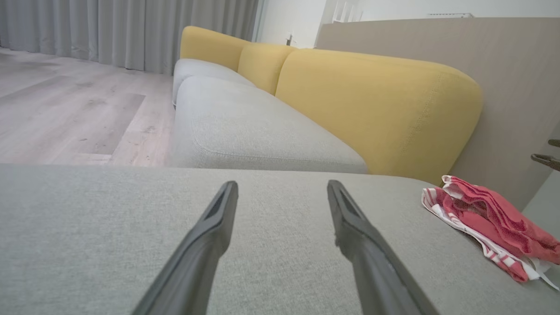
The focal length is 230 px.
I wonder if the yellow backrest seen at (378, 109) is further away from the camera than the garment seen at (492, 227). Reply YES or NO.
YES
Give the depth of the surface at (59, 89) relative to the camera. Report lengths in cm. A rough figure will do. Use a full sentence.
Along the camera's viewing axis, the surface at (59, 89) is 159 centimeters out.
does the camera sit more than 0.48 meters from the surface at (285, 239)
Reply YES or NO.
NO
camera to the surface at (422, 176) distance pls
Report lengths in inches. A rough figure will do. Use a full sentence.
From the viewpoint of this photo, the surface at (422, 176) is 30 inches away.
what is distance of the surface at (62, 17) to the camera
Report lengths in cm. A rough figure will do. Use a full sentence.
The camera sees the surface at (62, 17) at a depth of 253 centimeters.
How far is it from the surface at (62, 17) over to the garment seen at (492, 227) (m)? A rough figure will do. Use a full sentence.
A straight line from the surface at (62, 17) to the garment seen at (492, 227) would be 3.95 meters long.
